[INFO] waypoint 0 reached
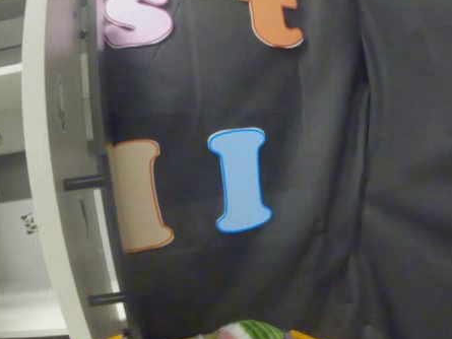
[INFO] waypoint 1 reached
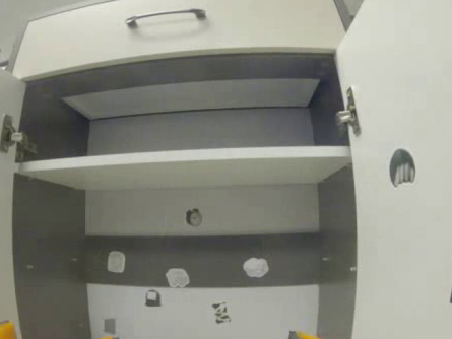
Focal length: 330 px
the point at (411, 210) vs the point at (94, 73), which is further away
point at (94, 73)

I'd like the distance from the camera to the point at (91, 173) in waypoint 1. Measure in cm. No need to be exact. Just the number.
44

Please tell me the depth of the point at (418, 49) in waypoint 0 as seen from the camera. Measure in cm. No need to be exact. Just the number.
70

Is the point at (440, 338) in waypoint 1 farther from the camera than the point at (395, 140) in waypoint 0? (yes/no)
No

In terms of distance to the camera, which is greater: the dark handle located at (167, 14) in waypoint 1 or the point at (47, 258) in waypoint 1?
point at (47, 258) in waypoint 1

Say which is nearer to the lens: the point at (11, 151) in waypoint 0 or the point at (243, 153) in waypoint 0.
point at (11, 151) in waypoint 0

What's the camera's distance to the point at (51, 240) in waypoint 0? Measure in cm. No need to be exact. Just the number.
18

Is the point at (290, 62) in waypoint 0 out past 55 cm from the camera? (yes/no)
Yes

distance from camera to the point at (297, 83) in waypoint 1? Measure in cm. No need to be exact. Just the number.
51

